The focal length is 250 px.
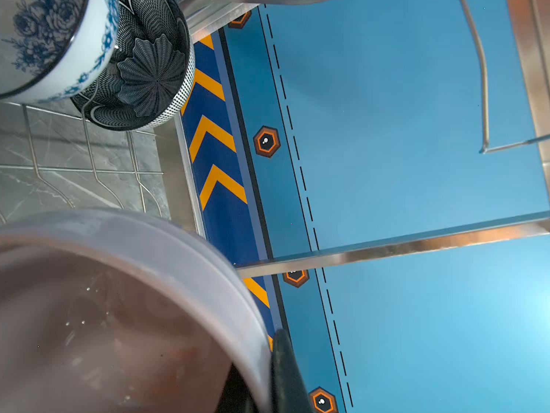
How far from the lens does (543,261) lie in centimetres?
29.2

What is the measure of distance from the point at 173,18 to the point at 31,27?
0.322 ft

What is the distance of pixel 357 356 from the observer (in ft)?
1.23

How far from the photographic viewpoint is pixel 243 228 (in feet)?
1.39

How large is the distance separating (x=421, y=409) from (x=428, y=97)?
388 mm

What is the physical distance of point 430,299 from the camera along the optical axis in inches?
13.21

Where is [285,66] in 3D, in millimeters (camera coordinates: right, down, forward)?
(16, -197, 371)

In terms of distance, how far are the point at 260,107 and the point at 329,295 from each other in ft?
0.96

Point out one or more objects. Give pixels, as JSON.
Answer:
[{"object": "lilac bowl", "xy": [72, 311]}]

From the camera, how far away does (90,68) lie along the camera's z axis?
0.458 feet

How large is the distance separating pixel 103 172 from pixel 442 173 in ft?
1.27

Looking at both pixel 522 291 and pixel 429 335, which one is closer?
pixel 522 291

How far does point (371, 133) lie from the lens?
340 mm

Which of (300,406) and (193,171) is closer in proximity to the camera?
(300,406)

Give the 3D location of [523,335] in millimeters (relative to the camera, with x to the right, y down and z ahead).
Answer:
(290, 141, 305)

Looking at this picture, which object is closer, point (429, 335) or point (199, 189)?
point (429, 335)

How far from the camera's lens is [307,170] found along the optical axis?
0.38 meters

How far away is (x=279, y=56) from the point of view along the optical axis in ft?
1.23
